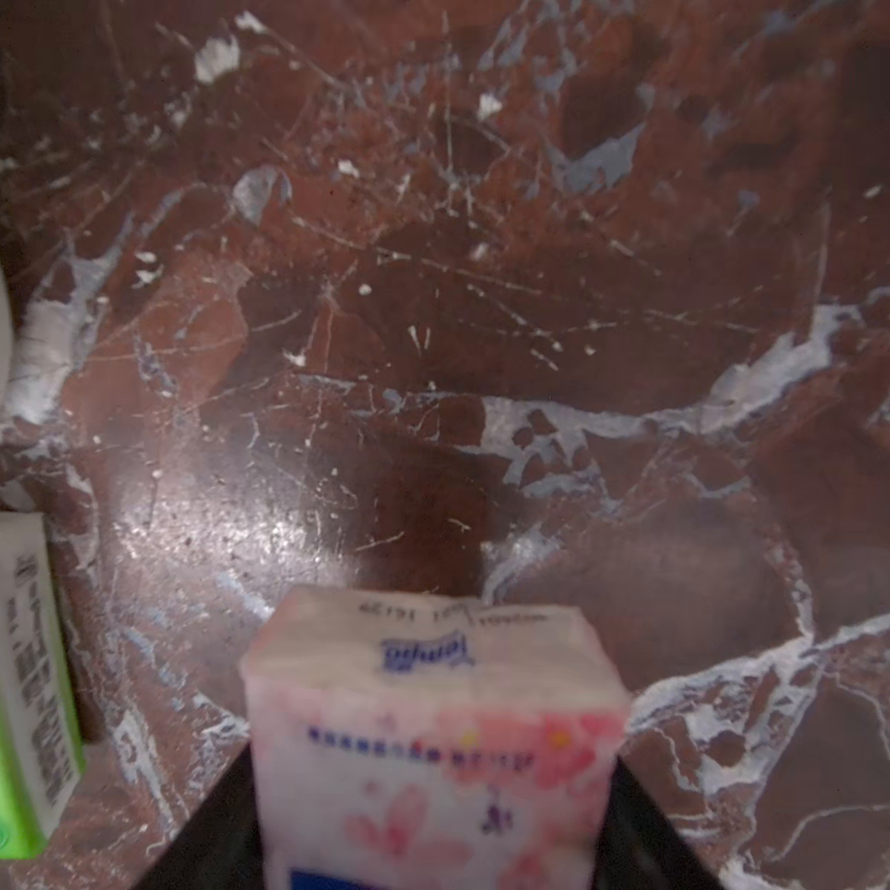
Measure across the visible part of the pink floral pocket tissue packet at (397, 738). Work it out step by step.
Actual size ≈ 4.9 cm
Opposite edges: (251, 738), (623, 738)
Size in the image = 623 - 251 = 372 px
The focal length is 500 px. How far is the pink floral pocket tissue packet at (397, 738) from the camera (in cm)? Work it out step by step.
Distance from the camera = focal length * actual size / size in the image = 500 * 4.9 / 372 = 6.6 cm
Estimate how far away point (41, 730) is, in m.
0.121
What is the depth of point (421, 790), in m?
0.064
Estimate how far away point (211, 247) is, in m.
0.105
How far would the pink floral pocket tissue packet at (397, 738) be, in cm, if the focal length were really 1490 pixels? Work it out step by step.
Distance from the camera = focal length * actual size / size in the image = 1490 * 4.9 / 372 = 19.6 cm
